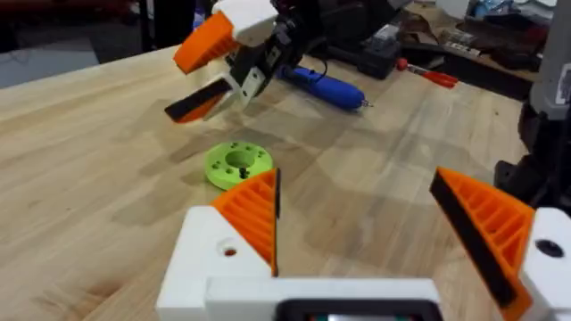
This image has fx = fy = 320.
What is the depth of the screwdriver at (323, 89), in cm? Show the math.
True span ≈ 4.2 cm
Edges: (320, 97), (330, 77)
Span in pixels = sqrt((330 - 320)^2 + (97 - 77)^2) = 22 px
Depth = focal length * true span / span in pixels = 320 * 4.2 / 22 = 61.1 cm
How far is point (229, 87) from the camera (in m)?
0.34
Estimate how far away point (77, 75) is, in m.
0.57
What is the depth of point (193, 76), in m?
0.64
